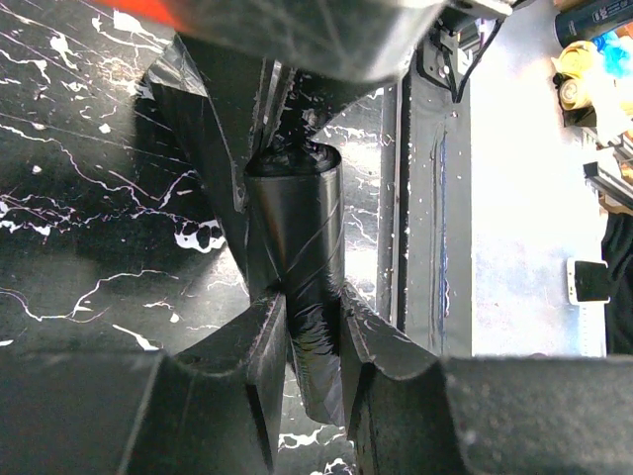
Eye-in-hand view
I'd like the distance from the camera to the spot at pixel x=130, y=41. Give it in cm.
27.0
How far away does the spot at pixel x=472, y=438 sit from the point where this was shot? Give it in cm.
3.3
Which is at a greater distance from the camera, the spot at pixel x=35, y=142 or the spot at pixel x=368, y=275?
spot at pixel x=368, y=275
